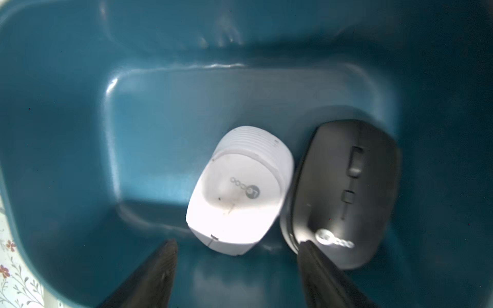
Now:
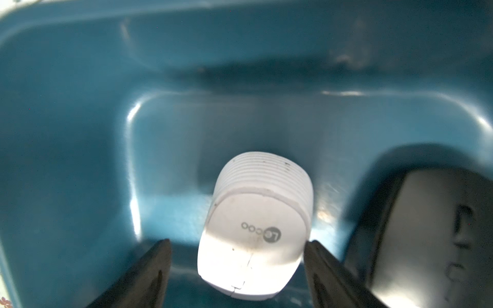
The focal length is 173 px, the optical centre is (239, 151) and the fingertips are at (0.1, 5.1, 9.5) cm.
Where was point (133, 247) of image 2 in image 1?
[113, 205]
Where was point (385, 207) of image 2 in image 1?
[304, 152]
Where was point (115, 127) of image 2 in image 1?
[96, 101]
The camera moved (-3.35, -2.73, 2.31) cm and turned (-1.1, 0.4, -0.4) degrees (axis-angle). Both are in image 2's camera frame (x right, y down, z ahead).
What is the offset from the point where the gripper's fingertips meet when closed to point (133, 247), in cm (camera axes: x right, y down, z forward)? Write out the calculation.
In image 1: (113, 205)
Lens distortion: small
Without the rotation = (113, 205) rotated by (1.1, -0.4, 0.4) degrees = (112, 201)
Shift in y = 201 - 247 = -46 px
Pixels from centre = 201 - 151 = 50 px
Depth = (focal length · move down - pixels from centre · move ahead) / shift = (173 · (-2.73) - 50 · 2.31) / (-46) = (-472.29 - 115.5) / (-46) = -587.79 / (-46) = 12.8 cm
Right of the camera ≈ -7.9 cm
Down from the camera ≈ 6.6 cm
From the fingertips = (right, down, depth) - fingertips = (-7.9, 6.6, 12.8) - (0.1, 5.1, 9.5) = (-8.0, 1.5, 3.3) cm
If I closed now, would that point be between the fingertips? no
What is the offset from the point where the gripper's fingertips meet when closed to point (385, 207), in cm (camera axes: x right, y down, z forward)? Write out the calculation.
In image 1: (304, 152)
Lens distortion: small
Without the rotation = (304, 152) rotated by (1.1, -0.4, 0.4) degrees = (303, 149)
Shift in x = 303 - 385 = -82 px
Pixels from centre = 303 - 239 = 64 px
Depth = (focal length · move right - pixels from centre · move ahead) / shift = (173 · (-3.35) - 64 · 2.31) / (-82) = (-579.55 - 147.84) / (-82) = -727.39 / (-82) = 8.9 cm
Right of the camera ≈ 7.6 cm
Down from the camera ≈ 2.7 cm
From the fingertips = (right, down, depth) - fingertips = (7.6, 2.7, 8.9) - (0.1, 5.1, 9.5) = (7.5, -2.4, -0.6) cm
If I closed now, would that point be between the fingertips? no
